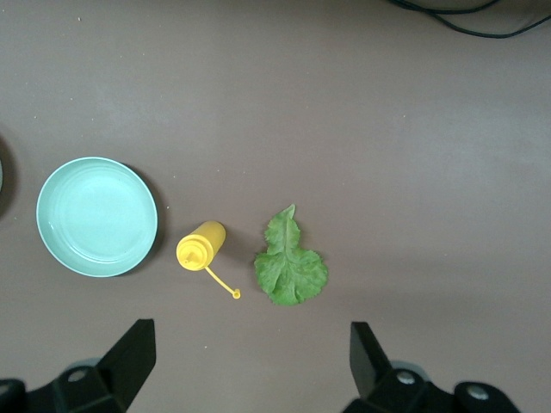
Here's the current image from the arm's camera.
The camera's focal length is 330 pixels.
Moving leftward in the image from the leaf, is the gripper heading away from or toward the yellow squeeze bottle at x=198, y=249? Toward
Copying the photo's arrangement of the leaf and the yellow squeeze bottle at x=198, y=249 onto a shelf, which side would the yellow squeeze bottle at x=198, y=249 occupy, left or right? Left
